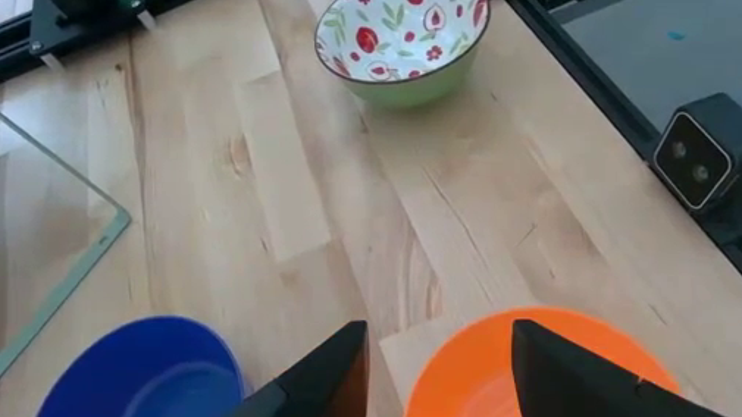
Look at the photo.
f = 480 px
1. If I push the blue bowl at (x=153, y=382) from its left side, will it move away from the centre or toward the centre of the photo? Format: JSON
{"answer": "toward the centre"}
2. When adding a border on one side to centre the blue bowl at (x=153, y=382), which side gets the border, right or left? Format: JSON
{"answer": "left"}
